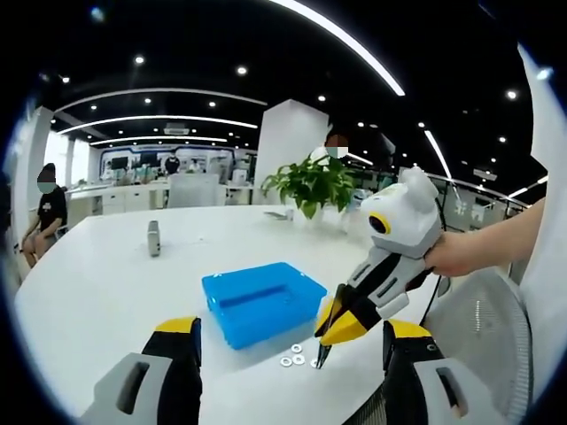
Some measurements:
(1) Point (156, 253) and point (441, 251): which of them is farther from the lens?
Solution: point (156, 253)
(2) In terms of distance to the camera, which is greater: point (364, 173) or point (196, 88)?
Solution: point (364, 173)
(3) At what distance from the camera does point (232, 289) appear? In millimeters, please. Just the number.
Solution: 297
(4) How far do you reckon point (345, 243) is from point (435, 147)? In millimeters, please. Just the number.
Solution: 3913
